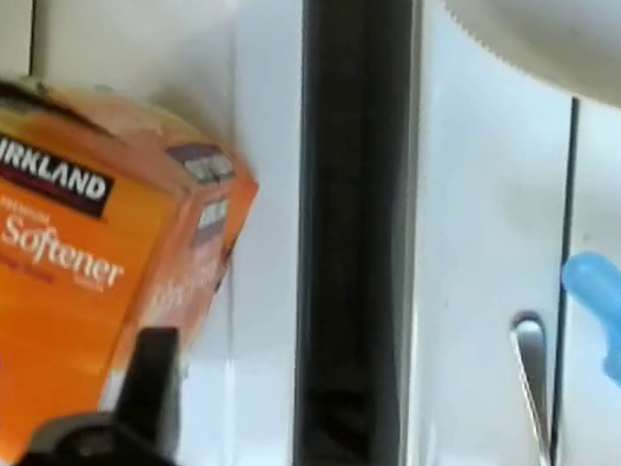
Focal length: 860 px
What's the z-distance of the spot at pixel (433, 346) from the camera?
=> The range from the camera to the spot at pixel (433, 346) is 510 mm.
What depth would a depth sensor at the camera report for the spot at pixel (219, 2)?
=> The scene depth at the spot at pixel (219, 2) is 480 mm.
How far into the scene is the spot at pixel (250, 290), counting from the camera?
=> The estimated depth of the spot at pixel (250, 290) from the camera is 506 mm.
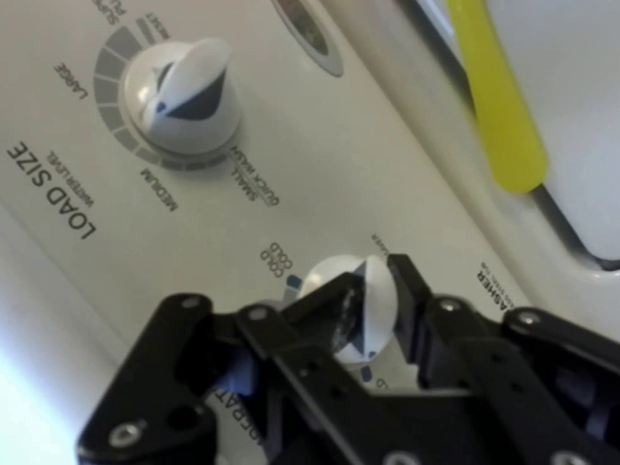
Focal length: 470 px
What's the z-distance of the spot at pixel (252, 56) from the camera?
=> The range from the camera to the spot at pixel (252, 56) is 177 mm.
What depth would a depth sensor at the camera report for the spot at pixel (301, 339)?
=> The scene depth at the spot at pixel (301, 339) is 118 mm.
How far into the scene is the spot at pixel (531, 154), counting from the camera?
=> The estimated depth of the spot at pixel (531, 154) from the camera is 221 mm.
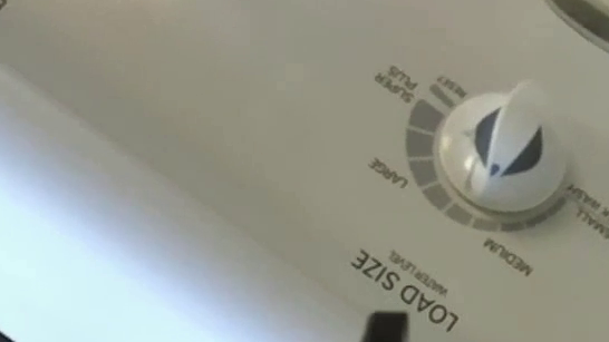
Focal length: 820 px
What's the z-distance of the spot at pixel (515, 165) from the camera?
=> The range from the camera to the spot at pixel (515, 165) is 226 mm.
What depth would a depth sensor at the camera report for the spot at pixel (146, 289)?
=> The scene depth at the spot at pixel (146, 289) is 231 mm.
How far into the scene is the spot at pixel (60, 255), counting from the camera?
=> The estimated depth of the spot at pixel (60, 255) from the camera is 240 mm.
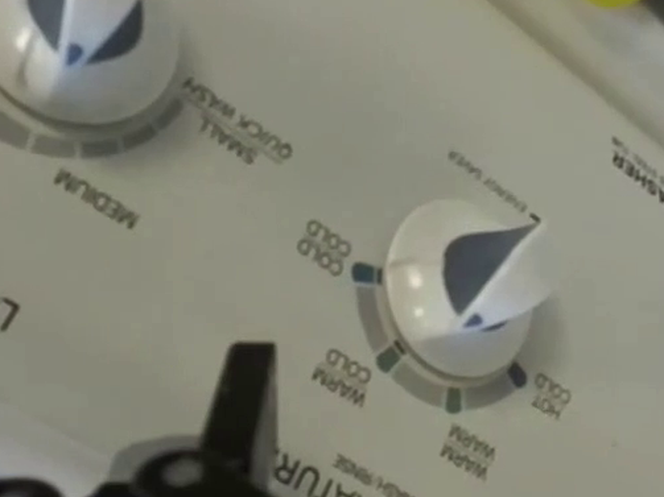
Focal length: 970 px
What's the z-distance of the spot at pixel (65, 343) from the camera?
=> The range from the camera to the spot at pixel (65, 343) is 170 mm.
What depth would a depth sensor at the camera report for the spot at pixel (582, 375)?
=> The scene depth at the spot at pixel (582, 375) is 227 mm.
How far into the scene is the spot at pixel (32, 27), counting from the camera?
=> The estimated depth of the spot at pixel (32, 27) from the camera is 167 mm.
